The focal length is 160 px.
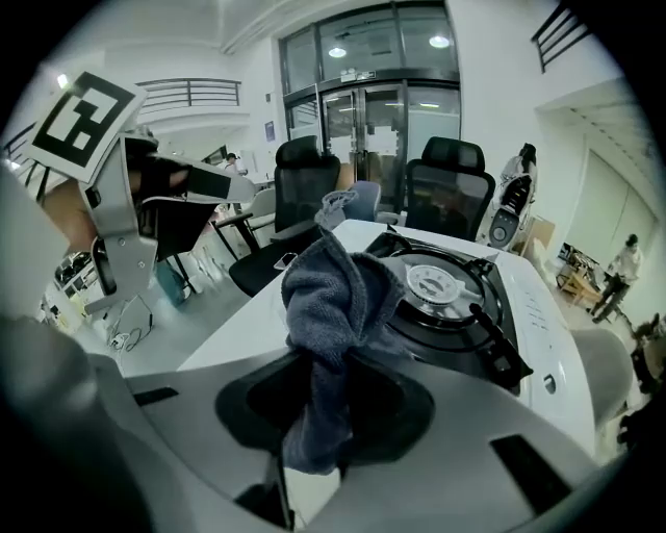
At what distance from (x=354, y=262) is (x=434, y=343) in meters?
0.11

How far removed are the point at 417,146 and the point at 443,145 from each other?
2262 mm

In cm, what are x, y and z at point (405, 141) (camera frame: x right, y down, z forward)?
(131.7, -224.7, 211.3)

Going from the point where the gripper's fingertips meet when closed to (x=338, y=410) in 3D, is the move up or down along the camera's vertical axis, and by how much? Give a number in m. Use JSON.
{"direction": "down", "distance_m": 0.042}

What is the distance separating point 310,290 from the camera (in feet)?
0.33

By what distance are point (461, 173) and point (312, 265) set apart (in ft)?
3.44

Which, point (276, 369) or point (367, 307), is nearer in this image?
point (276, 369)

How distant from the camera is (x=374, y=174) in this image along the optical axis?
2.72m

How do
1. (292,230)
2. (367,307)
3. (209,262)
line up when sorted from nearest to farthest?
1. (367,307)
2. (292,230)
3. (209,262)

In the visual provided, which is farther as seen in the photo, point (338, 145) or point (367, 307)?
point (338, 145)

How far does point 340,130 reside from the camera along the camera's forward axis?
2487mm

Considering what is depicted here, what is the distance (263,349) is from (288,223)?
0.94m

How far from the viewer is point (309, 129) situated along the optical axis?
2718 millimetres

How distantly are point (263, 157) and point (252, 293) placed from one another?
4027mm

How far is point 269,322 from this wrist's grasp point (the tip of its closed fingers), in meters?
0.17

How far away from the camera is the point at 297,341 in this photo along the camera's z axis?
0.293 feet

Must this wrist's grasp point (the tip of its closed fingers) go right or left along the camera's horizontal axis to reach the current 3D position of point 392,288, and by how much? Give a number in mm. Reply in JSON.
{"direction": "right", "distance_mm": 48}

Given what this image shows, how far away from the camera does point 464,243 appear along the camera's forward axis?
412 mm

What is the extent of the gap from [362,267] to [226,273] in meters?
2.03

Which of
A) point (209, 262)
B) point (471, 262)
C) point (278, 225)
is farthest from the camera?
point (209, 262)

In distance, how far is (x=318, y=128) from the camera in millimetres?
2610

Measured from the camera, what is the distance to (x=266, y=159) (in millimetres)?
3248

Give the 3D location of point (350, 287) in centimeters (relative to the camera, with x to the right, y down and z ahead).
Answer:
(1.3, 1.1, 9.7)

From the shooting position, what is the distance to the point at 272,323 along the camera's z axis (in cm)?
24.2

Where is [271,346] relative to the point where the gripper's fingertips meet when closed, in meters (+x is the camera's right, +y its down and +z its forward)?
(-0.077, 0.056, 0.100)

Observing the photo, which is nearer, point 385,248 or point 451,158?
point 385,248

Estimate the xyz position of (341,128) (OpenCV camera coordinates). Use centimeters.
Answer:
(24.4, -278.0, 245.5)
